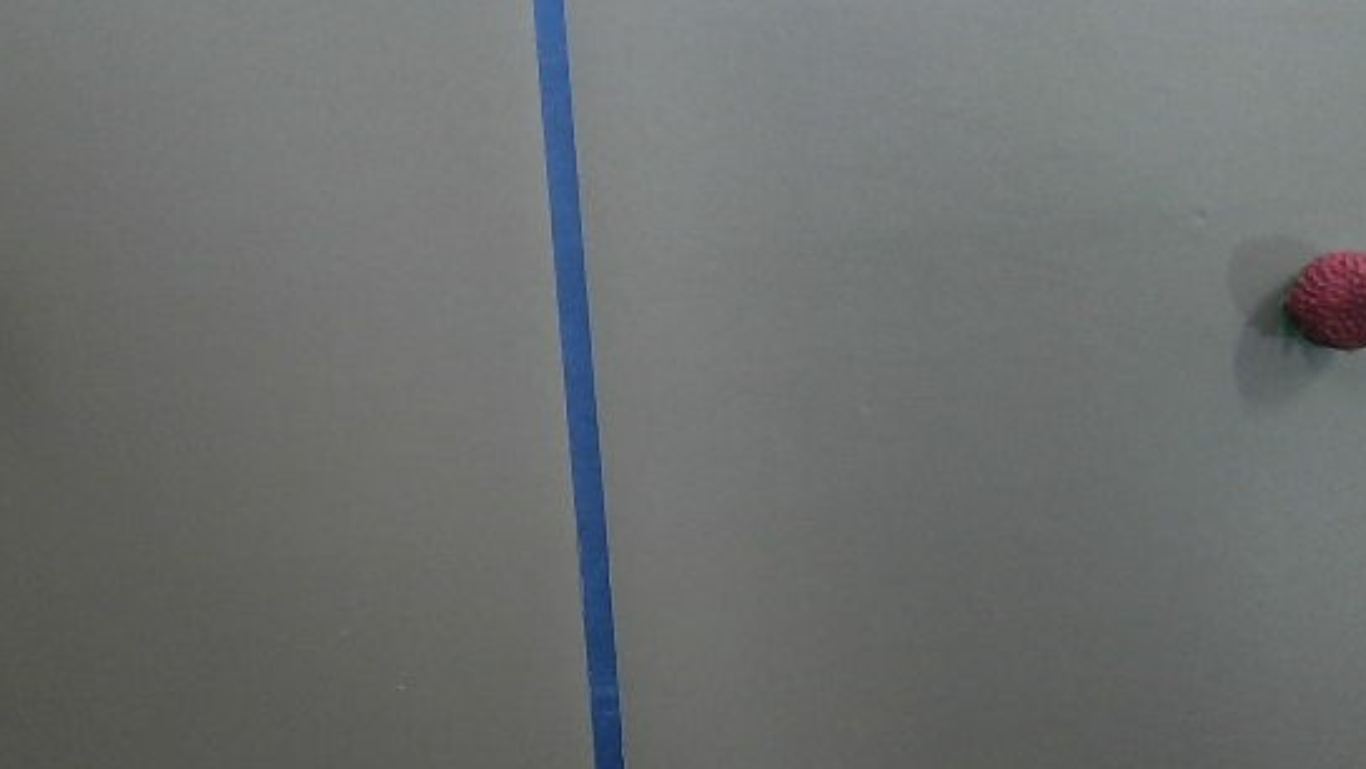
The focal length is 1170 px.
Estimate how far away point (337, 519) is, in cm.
37.7
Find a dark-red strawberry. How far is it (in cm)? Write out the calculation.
Pixel: (1334, 299)
Edges: (1330, 254), (1330, 346)
Size in pixels = 346 − 254 = 92 px
Physical size ≈ 2.9 cm
Distance = focal length × physical size ÷ size in pixels = 1170 × 2.9 ÷ 92 = 36.9 cm
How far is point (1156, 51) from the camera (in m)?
0.37
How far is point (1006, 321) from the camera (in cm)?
37.6
